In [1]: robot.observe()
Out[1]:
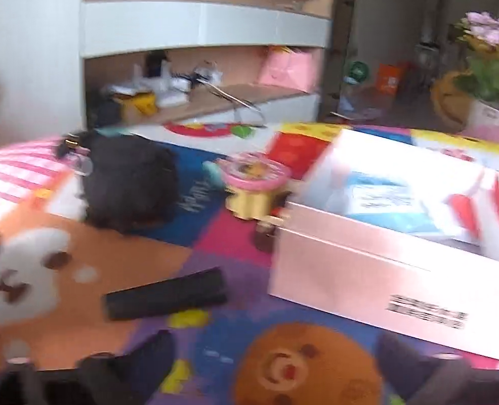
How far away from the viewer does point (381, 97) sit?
~363.0 centimeters
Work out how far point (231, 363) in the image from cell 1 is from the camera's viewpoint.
~18.7 centimeters
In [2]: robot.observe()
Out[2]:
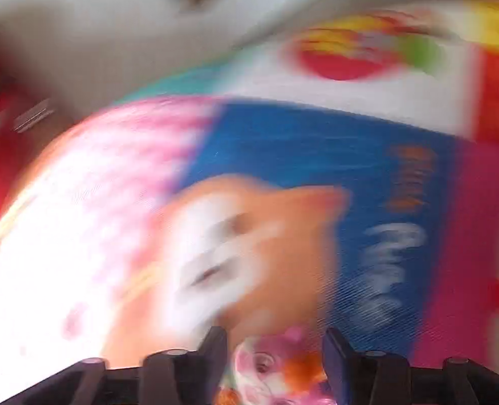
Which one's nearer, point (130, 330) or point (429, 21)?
point (130, 330)
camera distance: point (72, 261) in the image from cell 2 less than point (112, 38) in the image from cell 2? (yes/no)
yes
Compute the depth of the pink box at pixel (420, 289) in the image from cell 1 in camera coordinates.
~19.3 centimeters
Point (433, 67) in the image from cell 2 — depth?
~25.2 centimeters
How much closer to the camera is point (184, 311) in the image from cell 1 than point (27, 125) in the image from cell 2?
30.7 centimeters
